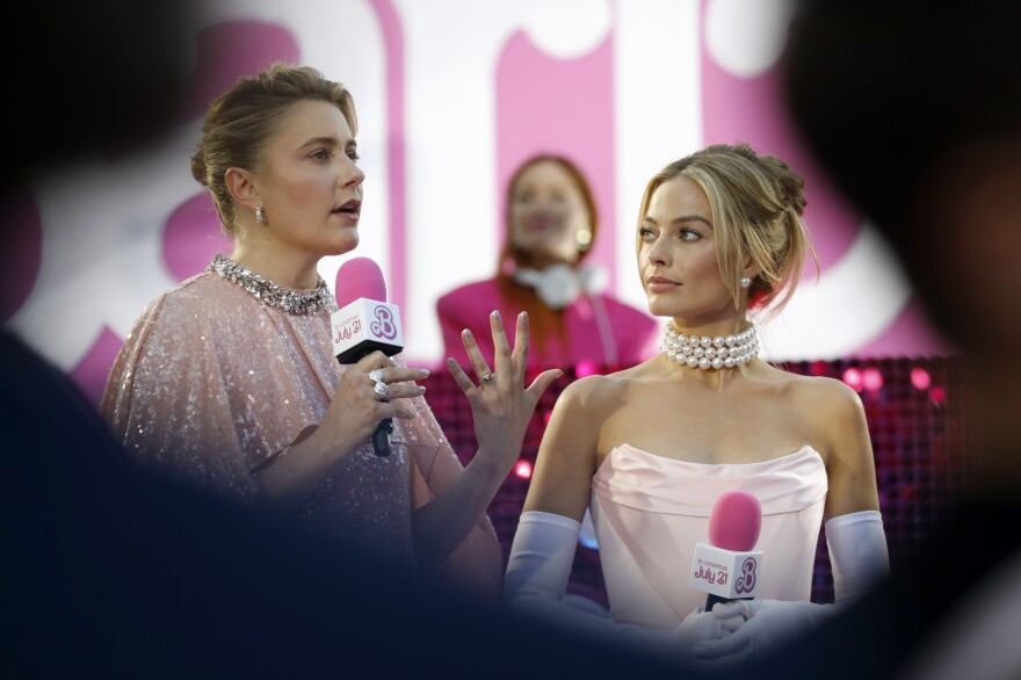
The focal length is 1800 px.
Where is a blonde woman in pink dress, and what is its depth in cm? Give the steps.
Location: (283, 370)
Edges: (204, 124), (492, 598)
Apparent span = √((492 − 204)² + (598 − 124)²) = 555 px
Real span ≈ 71.9 cm
Distance from the camera = focal length × real span ÷ apparent span = 1800 × 71.9 ÷ 555 = 233.2 cm
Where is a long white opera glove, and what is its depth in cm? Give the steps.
Location: (550, 590)
Edges: (511, 552), (689, 650)
Apparent span = √((689 − 511)² + (650 − 552)²) = 203 px
Real span ≈ 26.0 cm
Distance from the camera = focal length × real span ÷ apparent span = 1800 × 26.0 ÷ 203 = 230.5 cm
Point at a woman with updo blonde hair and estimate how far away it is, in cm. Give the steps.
Location: (705, 436)
Edges: (671, 652), (747, 147)
Apparent span = √((747 − 671)² + (652 − 147)²) = 511 px
Real span ≈ 68.4 cm
Distance from the camera = focal length × real span ÷ apparent span = 1800 × 68.4 ÷ 511 = 240.9 cm
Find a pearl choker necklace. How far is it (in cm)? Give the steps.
Location: (710, 348)
Edges: (659, 347), (758, 349)
Apparent span = √((758 − 659)² + (349 − 347)²) = 99 px
Real span ≈ 13.5 cm
Distance from the camera = focal length × real span ÷ apparent span = 1800 × 13.5 ÷ 99 = 245.5 cm
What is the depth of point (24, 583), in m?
1.48
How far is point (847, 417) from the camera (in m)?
2.45
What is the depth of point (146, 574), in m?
1.48
